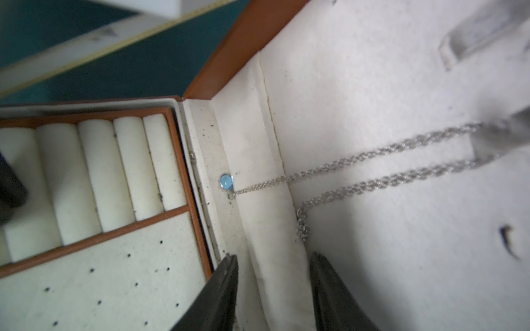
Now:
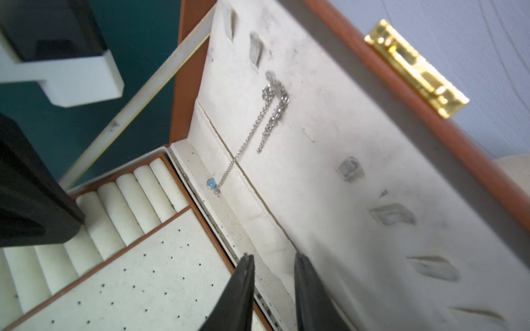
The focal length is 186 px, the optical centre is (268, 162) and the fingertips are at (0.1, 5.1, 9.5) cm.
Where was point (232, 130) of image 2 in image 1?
[306, 134]
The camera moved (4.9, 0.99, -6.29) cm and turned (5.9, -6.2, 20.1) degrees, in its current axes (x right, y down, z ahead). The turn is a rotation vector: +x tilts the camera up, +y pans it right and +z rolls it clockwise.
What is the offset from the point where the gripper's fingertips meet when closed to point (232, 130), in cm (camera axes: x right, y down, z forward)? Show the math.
Same point in image 1: (306, 134)
Lens distortion: small
Without the rotation = (306, 134) rotated by (-5.9, 6.2, -20.1) degrees = (318, 138)
Disparity in x = 318 - 232 = 86 px
Pixels from centre = 318 - 268 = 50 px
Depth = (focal length × move right - pixels from centre × move ahead) / disparity = (186 × 4.9 - 50 × (-6.29)) / 86 = (911.4 - (-314.5)) / 86 = 1225.9 / 86 = 14.3 cm
Right of the camera ≈ -2.7 cm
Down from the camera ≈ -2.3 cm
From the fingertips = (right, down, depth) - fingertips = (-2.7, -2.3, 14.3) - (0.1, 5.1, 9.5) = (-2.8, -7.4, 4.8) cm
Is that point where the fingertips would close? no
